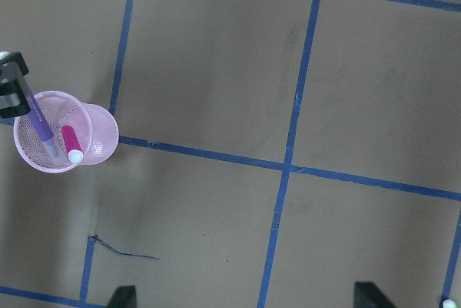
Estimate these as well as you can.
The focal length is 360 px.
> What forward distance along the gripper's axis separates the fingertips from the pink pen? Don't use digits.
twenty-two centimetres
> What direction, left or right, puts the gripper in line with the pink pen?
left
